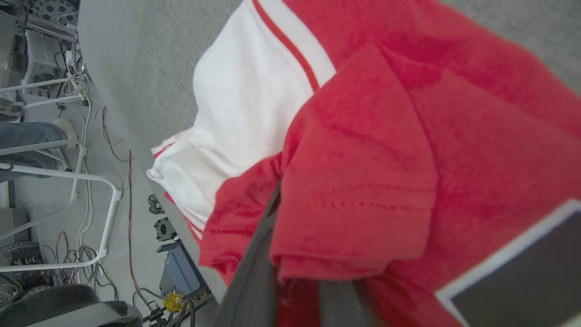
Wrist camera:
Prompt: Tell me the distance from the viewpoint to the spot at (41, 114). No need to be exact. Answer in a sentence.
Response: In camera coordinates, the spot at (41, 114) has a depth of 122cm.

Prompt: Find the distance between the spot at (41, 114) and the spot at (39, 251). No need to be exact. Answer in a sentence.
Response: The segment joining the spot at (41, 114) and the spot at (39, 251) has a length of 110cm.

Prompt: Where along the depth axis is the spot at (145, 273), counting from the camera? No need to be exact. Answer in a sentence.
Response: The camera is separated from the spot at (145, 273) by 84cm.

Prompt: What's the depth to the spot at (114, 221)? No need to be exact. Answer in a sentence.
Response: In camera coordinates, the spot at (114, 221) has a depth of 98cm.

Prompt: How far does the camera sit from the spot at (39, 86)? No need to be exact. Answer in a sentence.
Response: In this image, the depth of the spot at (39, 86) is roughly 121cm.

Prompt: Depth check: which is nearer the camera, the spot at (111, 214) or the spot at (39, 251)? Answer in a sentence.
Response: From the camera's viewpoint, the closer of the spot at (111, 214) and the spot at (39, 251) is the spot at (111, 214).

